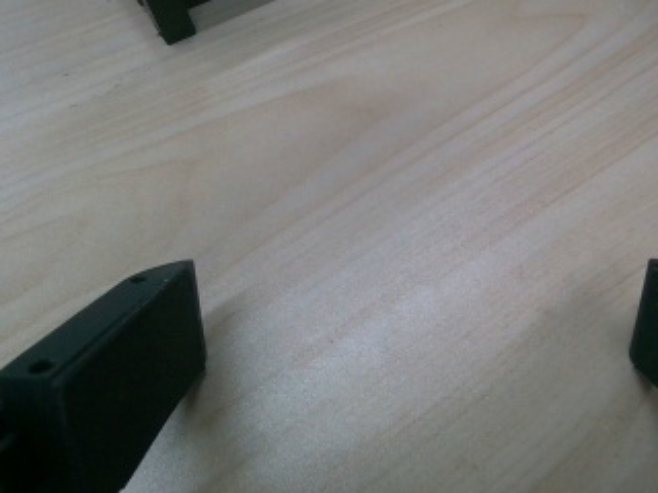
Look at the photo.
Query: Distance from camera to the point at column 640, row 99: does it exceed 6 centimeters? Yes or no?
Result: Yes.
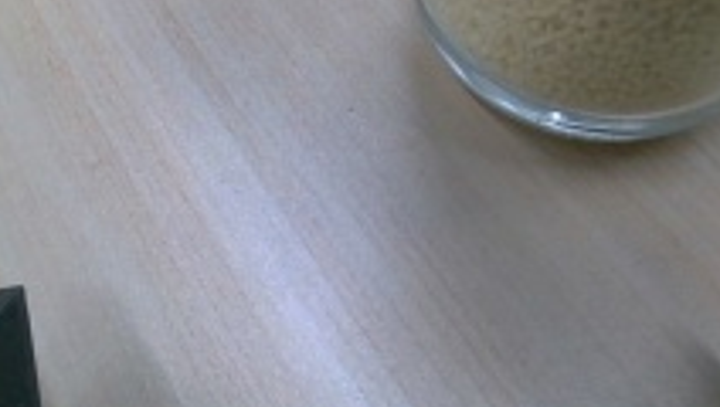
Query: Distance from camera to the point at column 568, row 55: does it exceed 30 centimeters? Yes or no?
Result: No.
